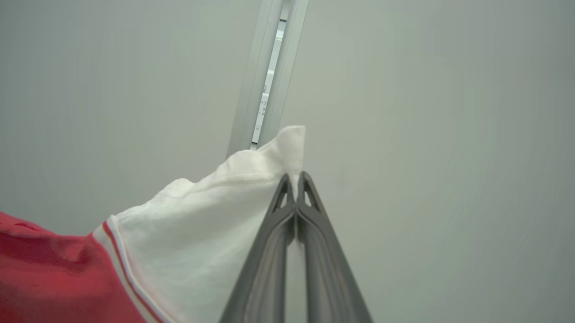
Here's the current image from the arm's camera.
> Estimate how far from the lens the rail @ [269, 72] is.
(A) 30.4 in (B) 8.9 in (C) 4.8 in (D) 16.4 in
(D) 16.4 in
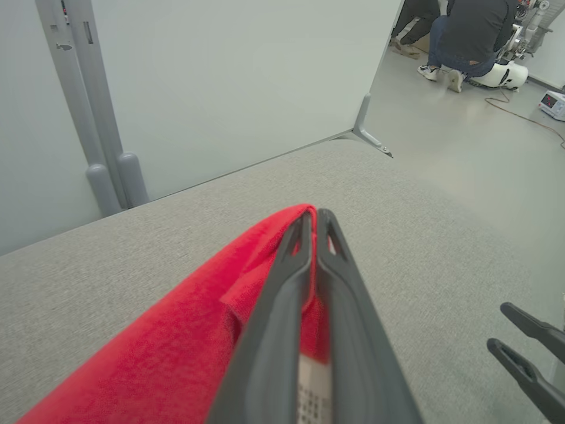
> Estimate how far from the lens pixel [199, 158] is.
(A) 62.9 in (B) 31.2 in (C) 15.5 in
(B) 31.2 in
